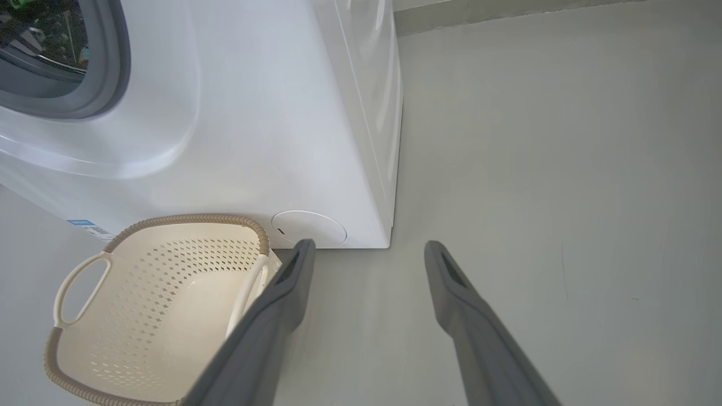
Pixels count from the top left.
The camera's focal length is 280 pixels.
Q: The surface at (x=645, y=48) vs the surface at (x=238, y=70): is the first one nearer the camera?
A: No
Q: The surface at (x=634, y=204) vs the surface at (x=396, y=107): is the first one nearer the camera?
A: Yes
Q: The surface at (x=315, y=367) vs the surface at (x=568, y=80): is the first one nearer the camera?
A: Yes
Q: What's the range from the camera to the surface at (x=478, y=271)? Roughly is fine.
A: Approx. 380 millimeters
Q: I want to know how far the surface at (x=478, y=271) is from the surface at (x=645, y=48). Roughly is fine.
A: Approx. 637 millimeters
